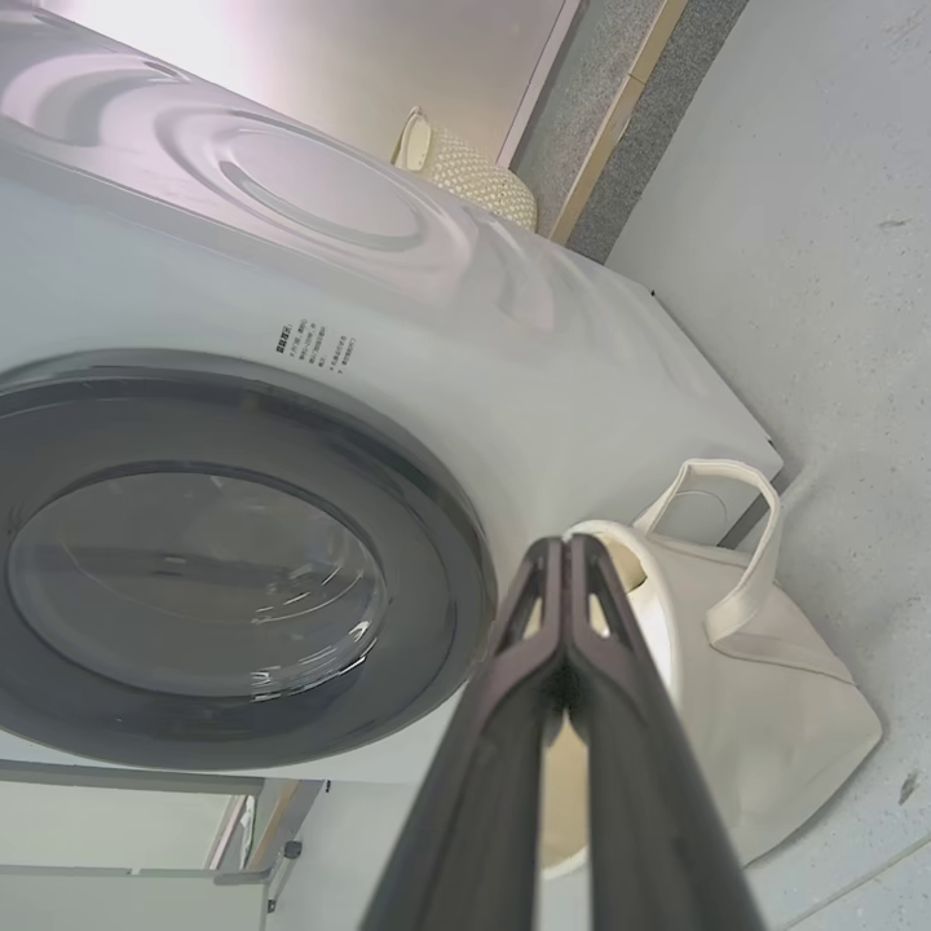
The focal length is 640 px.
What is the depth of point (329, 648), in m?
0.632
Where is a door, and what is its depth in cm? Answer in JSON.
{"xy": [181, 582], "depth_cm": 57.4}
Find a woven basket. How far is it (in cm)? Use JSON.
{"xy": [468, 168], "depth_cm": 107.0}
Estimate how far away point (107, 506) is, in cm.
48.1
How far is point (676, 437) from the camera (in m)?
0.569
